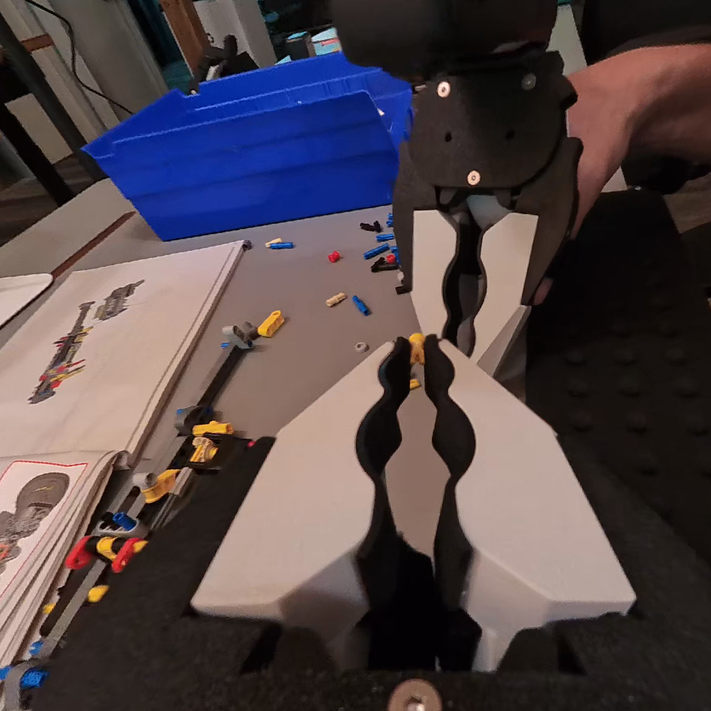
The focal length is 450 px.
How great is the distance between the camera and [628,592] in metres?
0.057

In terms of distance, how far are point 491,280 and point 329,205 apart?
0.304 m

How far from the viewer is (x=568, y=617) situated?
56 mm

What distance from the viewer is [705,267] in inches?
11.94

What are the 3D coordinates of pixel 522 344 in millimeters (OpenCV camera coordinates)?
(106, -6, 267)

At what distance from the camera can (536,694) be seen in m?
0.045

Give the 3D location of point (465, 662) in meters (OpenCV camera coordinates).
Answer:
(0.040, 0.112, 0.148)

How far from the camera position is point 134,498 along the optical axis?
0.260 metres

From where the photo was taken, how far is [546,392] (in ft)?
0.691

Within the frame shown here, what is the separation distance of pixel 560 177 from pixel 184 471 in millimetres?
240

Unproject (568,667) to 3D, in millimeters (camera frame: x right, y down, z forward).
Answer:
(28, 41, 52)

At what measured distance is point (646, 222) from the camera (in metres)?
0.293

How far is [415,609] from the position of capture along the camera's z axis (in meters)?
0.167

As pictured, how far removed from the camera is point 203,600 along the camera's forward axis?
6.6 centimetres

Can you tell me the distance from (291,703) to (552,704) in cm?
2.9
